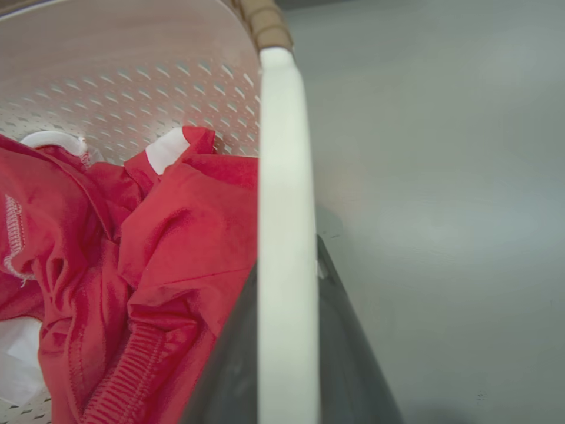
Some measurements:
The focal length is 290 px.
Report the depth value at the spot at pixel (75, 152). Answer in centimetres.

22.9

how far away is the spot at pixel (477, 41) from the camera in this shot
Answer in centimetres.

35.7

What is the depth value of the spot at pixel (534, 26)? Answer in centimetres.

33.9

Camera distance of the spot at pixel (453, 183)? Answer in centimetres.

28.2

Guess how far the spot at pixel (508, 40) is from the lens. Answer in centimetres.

34.6

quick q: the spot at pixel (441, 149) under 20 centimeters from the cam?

No

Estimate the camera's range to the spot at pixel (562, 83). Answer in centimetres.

31.6

